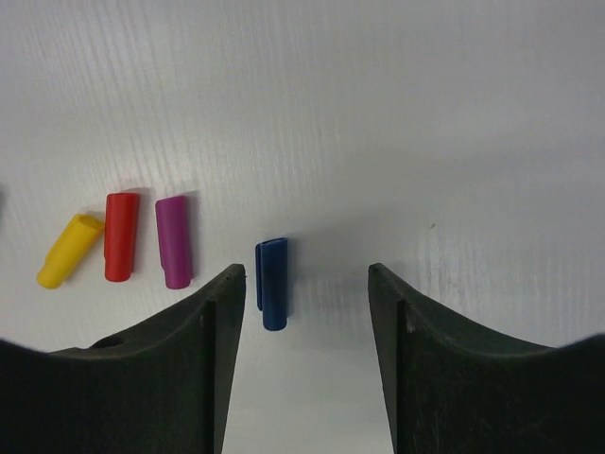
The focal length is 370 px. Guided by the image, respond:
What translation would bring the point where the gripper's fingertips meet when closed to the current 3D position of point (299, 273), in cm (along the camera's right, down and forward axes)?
(-0.3, 0.3, 1.5)

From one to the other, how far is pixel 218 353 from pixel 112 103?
0.380ft

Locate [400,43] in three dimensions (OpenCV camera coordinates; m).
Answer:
(0.034, -0.071, 0.138)

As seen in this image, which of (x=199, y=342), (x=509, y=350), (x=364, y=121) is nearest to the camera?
(x=509, y=350)

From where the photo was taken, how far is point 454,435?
0.228 feet

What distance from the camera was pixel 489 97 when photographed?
139 mm

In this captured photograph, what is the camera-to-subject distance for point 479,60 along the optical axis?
0.137 metres

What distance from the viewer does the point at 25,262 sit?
0.583 ft

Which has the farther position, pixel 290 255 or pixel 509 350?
pixel 290 255

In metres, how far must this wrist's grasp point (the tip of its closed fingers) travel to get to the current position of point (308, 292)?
0.021

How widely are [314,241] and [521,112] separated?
0.312ft

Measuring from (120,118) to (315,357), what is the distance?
136mm

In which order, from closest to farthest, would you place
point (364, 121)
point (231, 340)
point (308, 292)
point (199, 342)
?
point (199, 342) < point (231, 340) < point (364, 121) < point (308, 292)

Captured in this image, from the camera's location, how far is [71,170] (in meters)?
0.164

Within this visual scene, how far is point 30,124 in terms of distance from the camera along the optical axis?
6.31 inches

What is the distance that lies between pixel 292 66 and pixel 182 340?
0.111m

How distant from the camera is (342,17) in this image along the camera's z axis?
0.138 metres

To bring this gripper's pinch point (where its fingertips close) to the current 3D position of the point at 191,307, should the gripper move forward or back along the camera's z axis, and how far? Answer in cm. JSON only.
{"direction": "back", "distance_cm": 5.2}

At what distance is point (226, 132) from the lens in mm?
153

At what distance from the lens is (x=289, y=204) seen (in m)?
0.158

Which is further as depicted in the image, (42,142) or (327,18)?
(42,142)

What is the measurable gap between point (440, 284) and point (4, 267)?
20.7 cm

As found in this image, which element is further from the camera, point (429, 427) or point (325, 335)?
point (325, 335)

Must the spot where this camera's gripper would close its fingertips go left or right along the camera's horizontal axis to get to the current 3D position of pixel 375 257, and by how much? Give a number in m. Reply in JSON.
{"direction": "right", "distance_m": 0.030}

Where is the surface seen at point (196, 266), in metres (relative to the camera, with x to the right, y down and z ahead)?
(-0.051, 0.016, 0.169)

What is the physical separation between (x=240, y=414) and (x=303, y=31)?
0.178 metres

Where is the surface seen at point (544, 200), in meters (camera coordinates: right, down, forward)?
(0.094, -0.013, 0.147)
